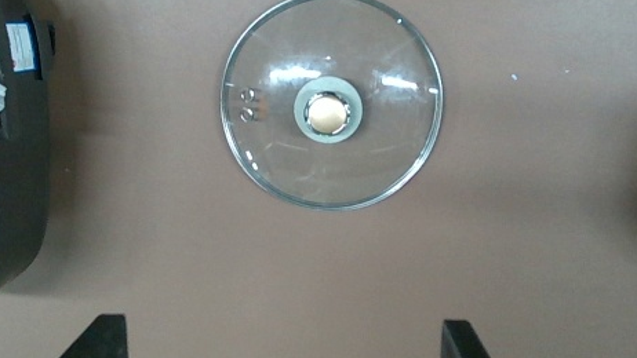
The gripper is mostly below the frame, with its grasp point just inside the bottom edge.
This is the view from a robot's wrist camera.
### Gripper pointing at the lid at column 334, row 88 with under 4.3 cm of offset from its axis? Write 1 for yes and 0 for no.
0

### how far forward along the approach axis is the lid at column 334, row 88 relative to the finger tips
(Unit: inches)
approx. 15.3 in

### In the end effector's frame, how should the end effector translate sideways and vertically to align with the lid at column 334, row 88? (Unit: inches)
1.0 in to the right, then 3.4 in up

